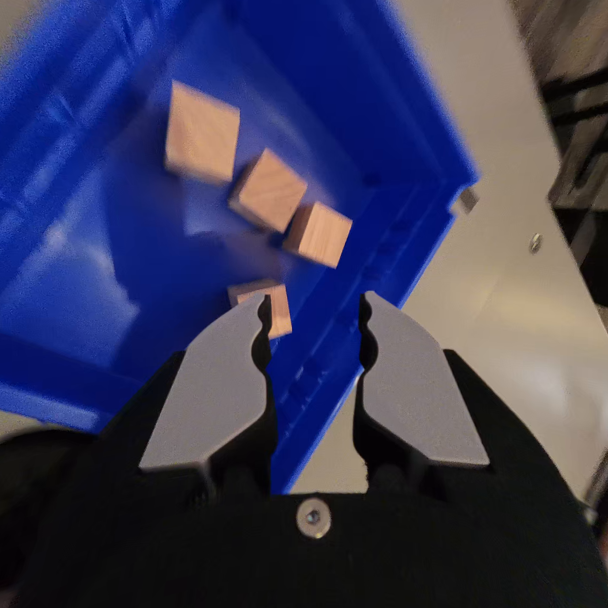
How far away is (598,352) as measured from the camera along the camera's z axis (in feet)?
2.41

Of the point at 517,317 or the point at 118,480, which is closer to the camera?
the point at 118,480

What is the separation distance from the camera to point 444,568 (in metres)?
0.04

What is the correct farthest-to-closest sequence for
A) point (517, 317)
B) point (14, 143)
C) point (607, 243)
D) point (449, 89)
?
point (607, 243), point (517, 317), point (449, 89), point (14, 143)

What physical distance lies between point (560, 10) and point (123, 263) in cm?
219.1

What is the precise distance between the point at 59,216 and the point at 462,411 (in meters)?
0.24

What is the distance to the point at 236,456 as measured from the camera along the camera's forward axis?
0.07m

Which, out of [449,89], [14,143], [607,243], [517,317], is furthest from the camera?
[607,243]

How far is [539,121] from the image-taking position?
0.39 meters

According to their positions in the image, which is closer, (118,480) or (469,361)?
(118,480)

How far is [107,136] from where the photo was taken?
18.9 cm

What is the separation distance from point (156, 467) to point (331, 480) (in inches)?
14.26

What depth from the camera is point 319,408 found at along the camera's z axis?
21.5 cm

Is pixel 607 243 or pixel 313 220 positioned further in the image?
pixel 607 243

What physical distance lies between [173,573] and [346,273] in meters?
0.24

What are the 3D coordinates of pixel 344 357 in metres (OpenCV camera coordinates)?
(0.032, 0.042, 0.222)

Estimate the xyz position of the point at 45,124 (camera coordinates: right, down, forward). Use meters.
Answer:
(-0.108, -0.075, 0.133)

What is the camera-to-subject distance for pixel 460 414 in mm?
70

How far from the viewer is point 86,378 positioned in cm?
21.1

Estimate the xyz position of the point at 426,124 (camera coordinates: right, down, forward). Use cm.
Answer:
(8.5, -12.2, 20.0)

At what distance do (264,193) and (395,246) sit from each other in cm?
11.0

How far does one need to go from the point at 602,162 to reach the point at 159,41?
8.774 feet

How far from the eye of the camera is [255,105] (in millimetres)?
233
